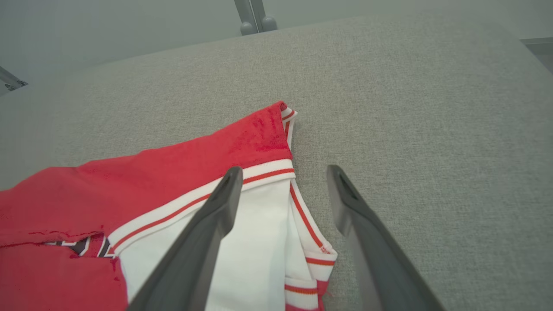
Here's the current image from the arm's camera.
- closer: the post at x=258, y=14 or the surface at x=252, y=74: The surface at x=252, y=74.
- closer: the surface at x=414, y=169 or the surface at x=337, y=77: The surface at x=414, y=169.
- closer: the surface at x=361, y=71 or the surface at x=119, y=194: The surface at x=119, y=194.
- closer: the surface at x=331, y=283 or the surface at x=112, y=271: The surface at x=331, y=283.
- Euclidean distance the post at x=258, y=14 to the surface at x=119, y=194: 60.4 centimetres.
